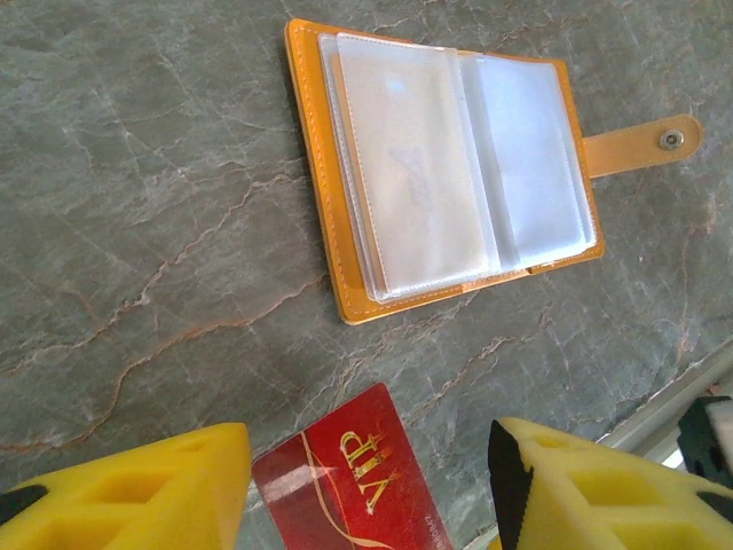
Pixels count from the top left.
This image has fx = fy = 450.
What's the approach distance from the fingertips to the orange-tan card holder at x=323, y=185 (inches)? 3.1 in along the approach axis.
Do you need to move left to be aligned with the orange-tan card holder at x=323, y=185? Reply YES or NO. YES.
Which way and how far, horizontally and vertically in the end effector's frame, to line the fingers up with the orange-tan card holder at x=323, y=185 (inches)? The gripper should go 0.6 in left and 1.3 in up.
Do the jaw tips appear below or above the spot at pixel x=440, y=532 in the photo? The jaw tips appear above the spot at pixel x=440, y=532 in the photo.
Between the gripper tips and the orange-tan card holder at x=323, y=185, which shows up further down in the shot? In the shot, the gripper tips appear further down.
